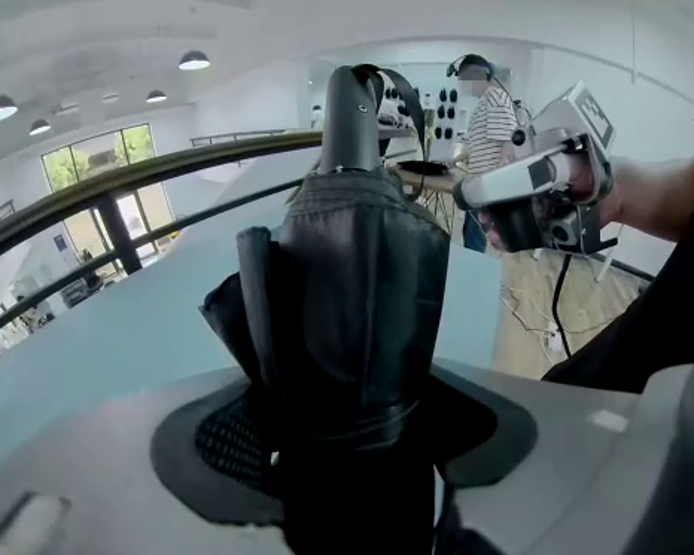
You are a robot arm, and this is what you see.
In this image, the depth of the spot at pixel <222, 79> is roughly 3.60 meters.
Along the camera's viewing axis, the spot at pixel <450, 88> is 3.17 meters out.
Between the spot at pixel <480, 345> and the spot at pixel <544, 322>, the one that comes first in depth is the spot at pixel <480, 345>.
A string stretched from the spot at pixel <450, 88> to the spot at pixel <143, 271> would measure 5.11 meters.
